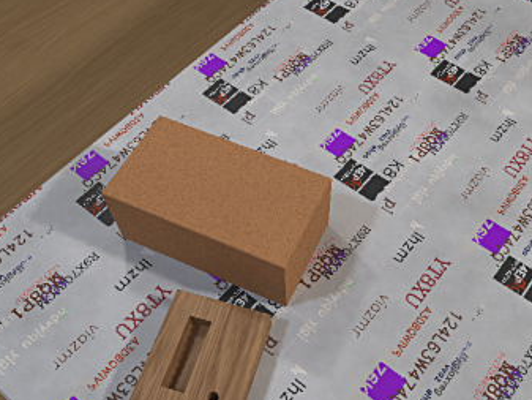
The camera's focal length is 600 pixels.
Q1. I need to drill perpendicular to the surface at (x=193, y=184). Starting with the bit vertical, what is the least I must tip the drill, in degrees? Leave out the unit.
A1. 0

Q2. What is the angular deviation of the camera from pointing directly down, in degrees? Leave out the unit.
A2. 34

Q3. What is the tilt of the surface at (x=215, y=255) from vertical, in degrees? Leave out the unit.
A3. 0

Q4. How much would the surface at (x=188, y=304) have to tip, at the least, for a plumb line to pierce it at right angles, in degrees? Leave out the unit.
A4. 0

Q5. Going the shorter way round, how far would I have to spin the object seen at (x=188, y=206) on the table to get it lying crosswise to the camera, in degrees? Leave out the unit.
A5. 26

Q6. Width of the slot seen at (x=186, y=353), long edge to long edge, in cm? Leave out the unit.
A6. 1.8

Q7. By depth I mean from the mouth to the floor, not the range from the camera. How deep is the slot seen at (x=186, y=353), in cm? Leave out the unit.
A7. 1.3

